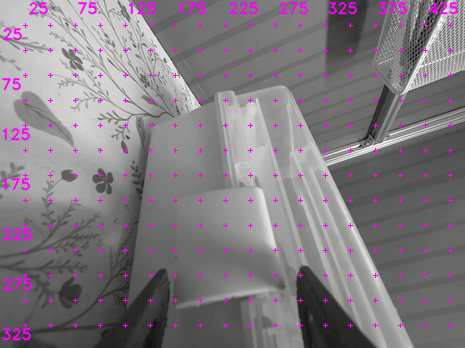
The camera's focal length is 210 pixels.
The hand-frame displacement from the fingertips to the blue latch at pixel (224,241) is 0.3 cm left, 1.0 cm up and 1.2 cm forward.
